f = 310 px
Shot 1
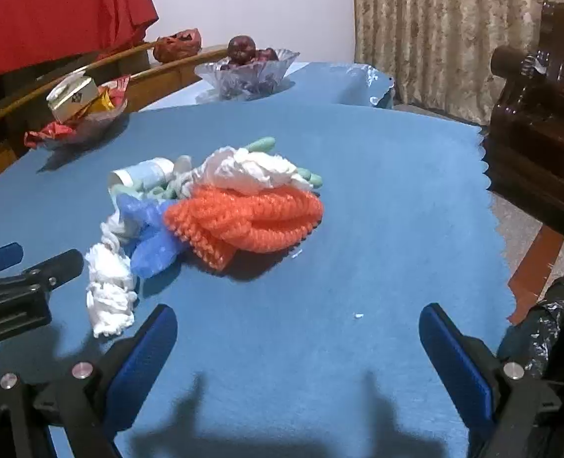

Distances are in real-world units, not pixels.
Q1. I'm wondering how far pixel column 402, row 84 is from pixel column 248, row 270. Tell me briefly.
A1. That's roughly 232.4 centimeters.

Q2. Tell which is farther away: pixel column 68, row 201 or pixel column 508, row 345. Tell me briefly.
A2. Pixel column 68, row 201 sits farther back.

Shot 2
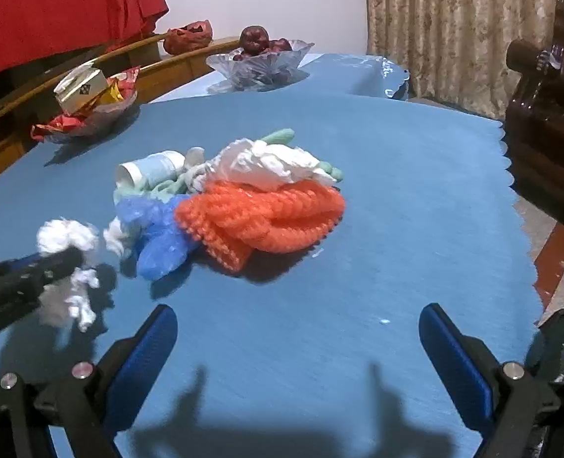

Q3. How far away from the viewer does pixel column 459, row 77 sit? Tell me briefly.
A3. Pixel column 459, row 77 sits about 165.2 centimeters away.

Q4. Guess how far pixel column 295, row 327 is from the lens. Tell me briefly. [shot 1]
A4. That's 20.2 centimeters.

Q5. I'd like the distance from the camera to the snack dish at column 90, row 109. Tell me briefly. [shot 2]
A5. Around 55.7 centimeters.

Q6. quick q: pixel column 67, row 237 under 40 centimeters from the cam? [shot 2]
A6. yes

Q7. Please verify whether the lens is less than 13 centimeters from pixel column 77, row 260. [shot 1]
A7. no

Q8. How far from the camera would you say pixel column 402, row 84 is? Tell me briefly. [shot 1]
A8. I'd estimate 202.9 centimeters.

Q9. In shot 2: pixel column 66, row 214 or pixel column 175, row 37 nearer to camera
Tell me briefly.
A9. That's pixel column 66, row 214.

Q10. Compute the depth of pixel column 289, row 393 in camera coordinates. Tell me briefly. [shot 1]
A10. Close to 16.5 centimeters.

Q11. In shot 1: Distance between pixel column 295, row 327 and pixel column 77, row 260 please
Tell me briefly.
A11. I'd say 15.8 centimeters.

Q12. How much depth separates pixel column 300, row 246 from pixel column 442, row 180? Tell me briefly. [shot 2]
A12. Roughly 7.4 centimeters.

